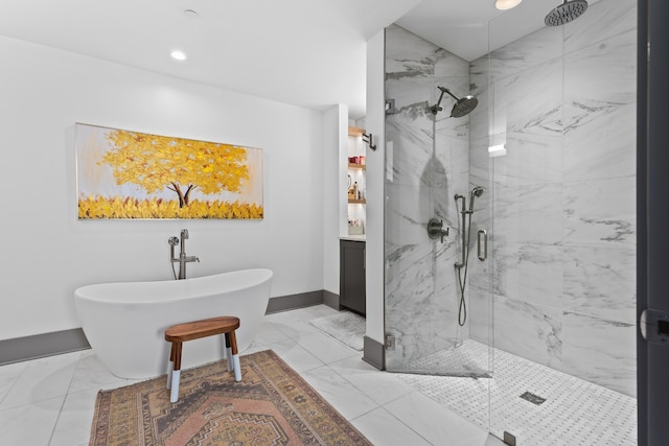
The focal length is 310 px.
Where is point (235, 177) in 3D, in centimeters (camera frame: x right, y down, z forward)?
(-111, -51, 352)

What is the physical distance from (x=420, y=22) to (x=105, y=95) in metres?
2.79

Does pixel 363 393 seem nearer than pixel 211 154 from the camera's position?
Yes

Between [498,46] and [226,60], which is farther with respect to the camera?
[226,60]

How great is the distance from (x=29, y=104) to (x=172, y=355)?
236 centimetres

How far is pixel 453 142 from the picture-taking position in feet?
7.67

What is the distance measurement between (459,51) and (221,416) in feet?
10.0

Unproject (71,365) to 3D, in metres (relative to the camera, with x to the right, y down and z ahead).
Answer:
(-2.06, 1.11, 2.46)

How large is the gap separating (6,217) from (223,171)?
1745 millimetres

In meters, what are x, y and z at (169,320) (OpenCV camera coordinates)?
(-1.16, 0.69, 2.22)

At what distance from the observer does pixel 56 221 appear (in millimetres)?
2656

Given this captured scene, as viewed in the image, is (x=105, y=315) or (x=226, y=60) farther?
(x=226, y=60)

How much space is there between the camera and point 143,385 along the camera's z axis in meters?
2.16

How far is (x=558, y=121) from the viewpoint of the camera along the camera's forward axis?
1705 mm

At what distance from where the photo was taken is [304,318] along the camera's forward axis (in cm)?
363

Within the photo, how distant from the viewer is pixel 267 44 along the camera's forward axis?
8.53 ft

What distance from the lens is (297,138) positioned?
4.00 m

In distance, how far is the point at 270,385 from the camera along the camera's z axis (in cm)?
216

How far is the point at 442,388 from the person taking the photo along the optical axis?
84.5 inches

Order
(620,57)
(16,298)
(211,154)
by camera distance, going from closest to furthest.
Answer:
(620,57)
(16,298)
(211,154)

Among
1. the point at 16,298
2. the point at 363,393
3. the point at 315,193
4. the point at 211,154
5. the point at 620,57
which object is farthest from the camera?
the point at 315,193

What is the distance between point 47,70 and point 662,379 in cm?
398

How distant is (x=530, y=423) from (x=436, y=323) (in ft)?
2.97
